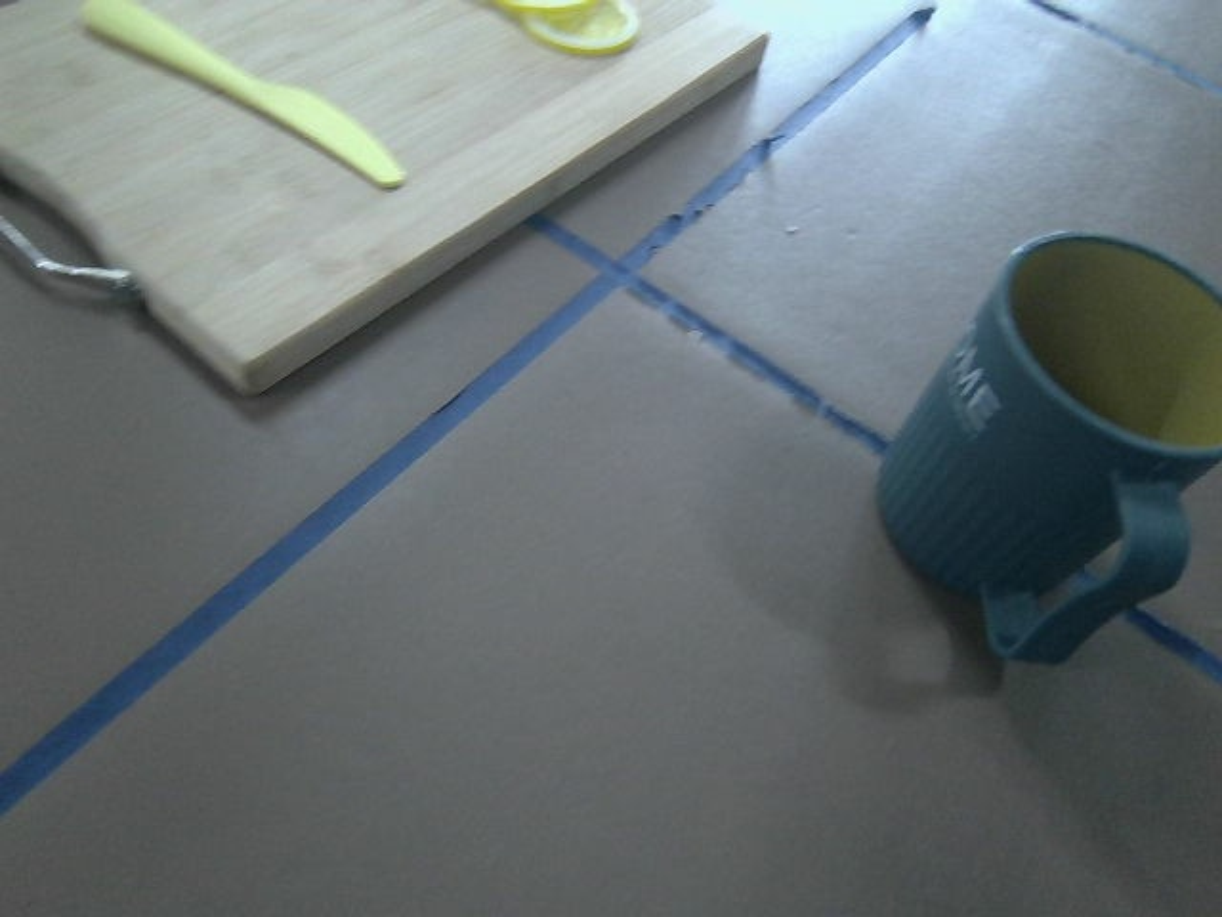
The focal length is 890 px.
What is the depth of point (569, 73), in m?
0.423
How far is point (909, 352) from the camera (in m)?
0.369
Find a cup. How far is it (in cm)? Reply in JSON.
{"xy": [1054, 440], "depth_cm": 24.1}
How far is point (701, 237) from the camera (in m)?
0.392
